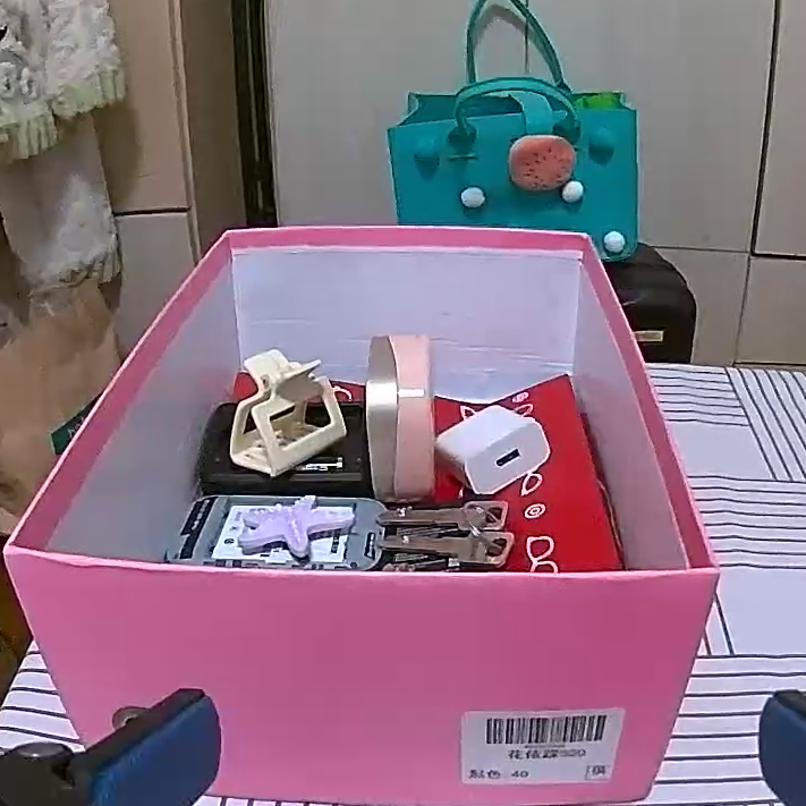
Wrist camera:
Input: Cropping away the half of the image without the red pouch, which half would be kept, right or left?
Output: right
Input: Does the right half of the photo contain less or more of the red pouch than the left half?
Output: more
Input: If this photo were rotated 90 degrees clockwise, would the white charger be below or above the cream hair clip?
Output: below
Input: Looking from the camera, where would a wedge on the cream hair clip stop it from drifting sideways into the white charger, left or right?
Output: right
